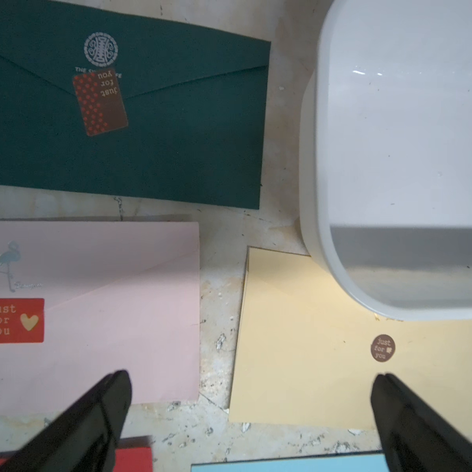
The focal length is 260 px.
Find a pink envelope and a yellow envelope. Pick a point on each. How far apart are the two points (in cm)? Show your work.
Pink envelope: pixel (113, 274), depth ≈ 17.2 cm
Yellow envelope: pixel (307, 367), depth ≈ 19.0 cm
Gap across the image ≈ 14.5 cm
Depth gap = 19.0 - 17.2 = 1.8 cm
Straight-line distance = √(gap across the image² + depth gap²) = √(14.5² + 1.8²) = 14.6 cm
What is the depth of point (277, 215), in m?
0.188
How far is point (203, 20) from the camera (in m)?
0.181
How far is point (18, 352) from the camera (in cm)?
16.5
